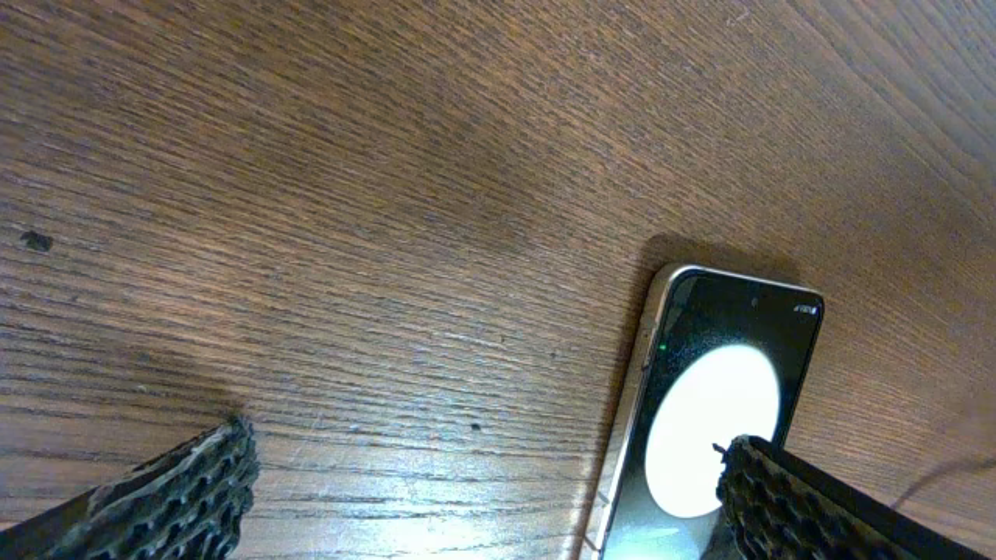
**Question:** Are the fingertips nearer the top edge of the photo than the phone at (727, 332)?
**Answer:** no

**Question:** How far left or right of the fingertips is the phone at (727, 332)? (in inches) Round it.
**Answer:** 3 inches right

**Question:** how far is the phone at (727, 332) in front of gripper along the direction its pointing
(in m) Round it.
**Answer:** 0.06 meters

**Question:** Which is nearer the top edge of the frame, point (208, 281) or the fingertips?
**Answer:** point (208, 281)

